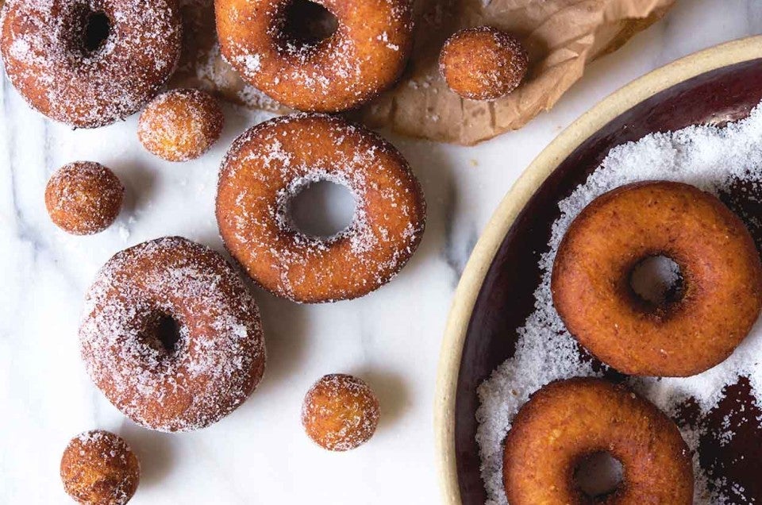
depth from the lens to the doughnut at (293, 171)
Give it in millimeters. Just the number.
546

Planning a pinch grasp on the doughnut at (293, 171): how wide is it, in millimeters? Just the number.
85

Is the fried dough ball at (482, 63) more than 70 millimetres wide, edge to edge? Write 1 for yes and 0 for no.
0

